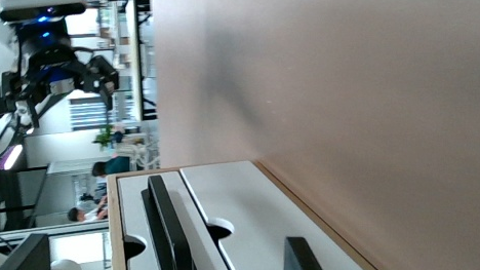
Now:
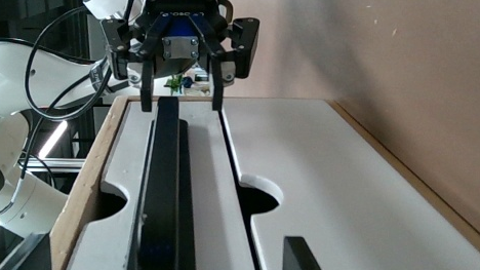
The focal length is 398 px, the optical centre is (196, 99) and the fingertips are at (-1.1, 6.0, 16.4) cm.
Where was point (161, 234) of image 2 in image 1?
[184, 249]
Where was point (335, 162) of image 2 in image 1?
[261, 204]
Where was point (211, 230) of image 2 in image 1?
[199, 252]
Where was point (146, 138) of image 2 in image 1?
[141, 202]
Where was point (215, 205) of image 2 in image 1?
[198, 240]
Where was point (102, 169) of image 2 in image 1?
[122, 227]
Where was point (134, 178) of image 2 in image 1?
[144, 229]
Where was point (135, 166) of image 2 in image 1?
[142, 222]
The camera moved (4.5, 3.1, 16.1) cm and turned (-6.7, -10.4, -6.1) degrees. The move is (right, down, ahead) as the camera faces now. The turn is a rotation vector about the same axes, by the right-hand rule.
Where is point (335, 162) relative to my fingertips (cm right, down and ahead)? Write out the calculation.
In image 1: (261, 204)
Lens distortion: small, but the shift is too small to rely on once the turn is undone
Depth ≈ 24.1 cm
Right of the camera = (x − centre x) × depth ÷ focal length = (335 − 196) × 24.1 ÷ 398 = 8.4 cm
Down from the camera = (y − centre y) × depth ÷ focal length = (162 − 99) × 24.1 ÷ 398 = 3.8 cm
Offset = (right, down, depth) − fingertips = (8.4, 3.8, 24.1) − (-1.1, 6.0, 16.4) = (9.5, -2.2, 7.7) cm
If I closed now, would that point be between the fingertips? no
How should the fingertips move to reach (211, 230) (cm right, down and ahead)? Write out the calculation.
In image 1: (199, 252)
Lens distortion: small
Without the rotation = (199, 252) rotated by (6.7, 10.4, 6.1) degrees = (257, 206)
Parallax in x = 257 − 211 = 46 px
Pixels from centre = 257 − 196 = 61 px
Depth = (focal length × move right − pixels from centre × move ahead) ÷ parallax = (398 × 4.5 − 61 × 16.1) ÷ 46 = (1791 − 982.1) ÷ 46 = 808.9 ÷ 46 = 17.6 cm
Right of the camera = (x − centre x) × depth ÷ focal length = (211 − 196) × 17.6 ÷ 398 = 0.7 cm
Down from the camera = (y − centre y) × depth ÷ focal length = (230 − 99) × 17.6 ÷ 398 = 5.8 cm
Offset = (right, down, depth) − fingertips = (0.7, 5.8, 17.6) − (-1.1, 6.0, 16.4) = (1.8, -0.2, 1.2) cm
If I closed now, would that point be between the fingertips? maybe
